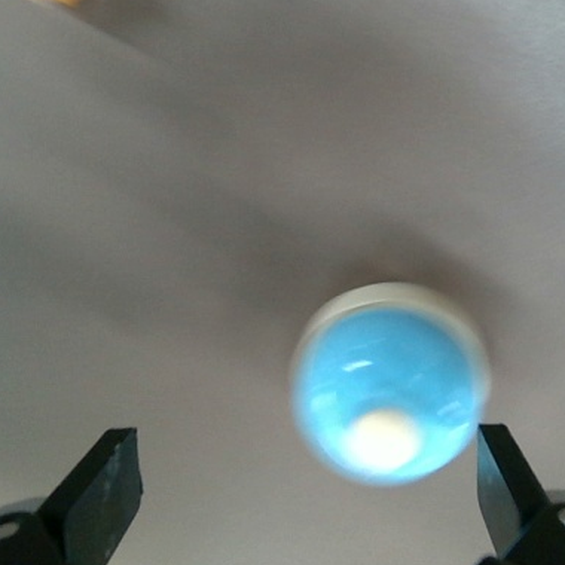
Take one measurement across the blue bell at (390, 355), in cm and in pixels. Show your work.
Actual size ≈ 6.3 cm
Endpoints: (390, 283), (390, 483)
Size in pixels = 483 - 283 = 200 px
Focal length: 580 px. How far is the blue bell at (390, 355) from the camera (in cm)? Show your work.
Depth = focal length * actual size / size in pixels = 580 * 6.3 / 200 = 18.3 cm
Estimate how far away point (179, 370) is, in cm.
21.9
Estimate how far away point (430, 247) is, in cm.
19.0
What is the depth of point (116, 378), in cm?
22.5
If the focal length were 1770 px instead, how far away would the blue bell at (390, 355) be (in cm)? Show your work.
Depth = focal length * actual size / size in pixels = 1770 * 6.3 / 200 = 55.8 cm
